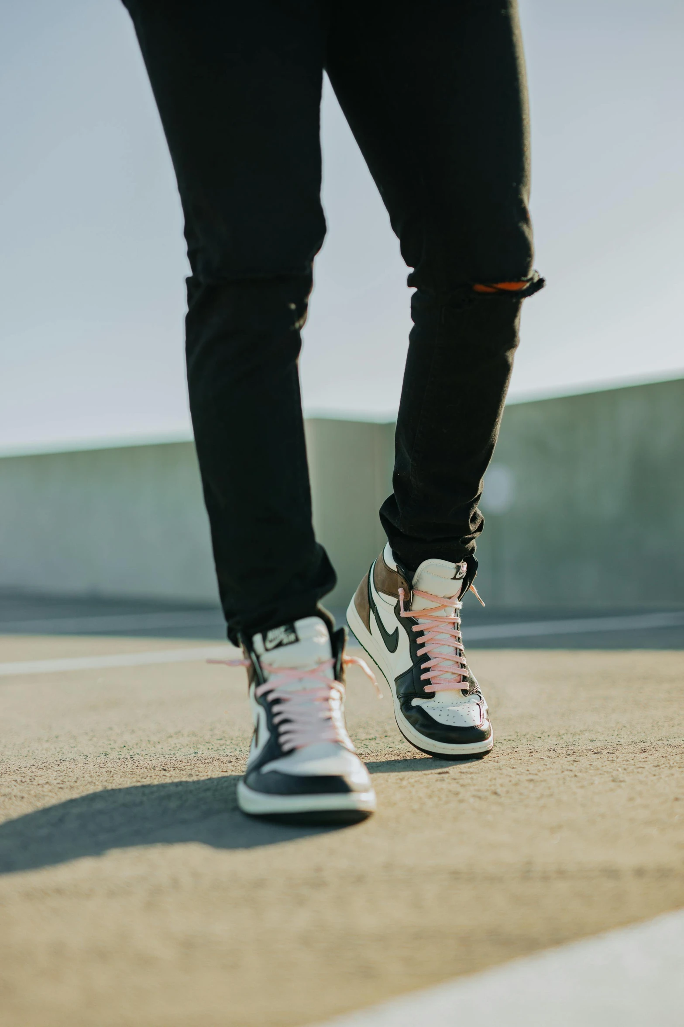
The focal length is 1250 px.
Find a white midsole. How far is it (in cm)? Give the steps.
Location: (398, 713)
Endpoints: (347, 608), (455, 754)
Span in the image = sqrt((455 - 347)**2 + (754 - 608)**2) = 182 px
Actual span ~ 15.7 cm
Depth = focal length * actual span / span in the image = 1250 * 15.7 / 182 = 107.8 cm
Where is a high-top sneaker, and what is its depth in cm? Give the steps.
Location: (423, 653)
Endpoints: (386, 546), (459, 754)
Span in the image = sqrt((459 - 386)**2 + (754 - 546)**2) = 220 px
Actual span ~ 19.5 cm
Depth = focal length * actual span / span in the image = 1250 * 19.5 / 220 = 110.8 cm
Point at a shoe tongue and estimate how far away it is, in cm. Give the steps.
Location: (444, 588)
Endpoints: (436, 560), (447, 702)
Span in the image = sqrt((447 - 436)**2 + (702 - 560)**2) = 142 px
Actual span ~ 12.6 cm
Depth = focal length * actual span / span in the image = 1250 * 12.6 / 142 = 110.9 cm
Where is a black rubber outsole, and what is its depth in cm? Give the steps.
Location: (410, 740)
Endpoints: (347, 621), (456, 761)
Span in the image = sqrt((456 - 347)**2 + (761 - 621)**2) = 177 px
Actual span ~ 15.1 cm
Depth = focal length * actual span / span in the image = 1250 * 15.1 / 177 = 106.6 cm
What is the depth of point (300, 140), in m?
0.947
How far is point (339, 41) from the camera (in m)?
1.026
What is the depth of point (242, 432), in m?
0.942
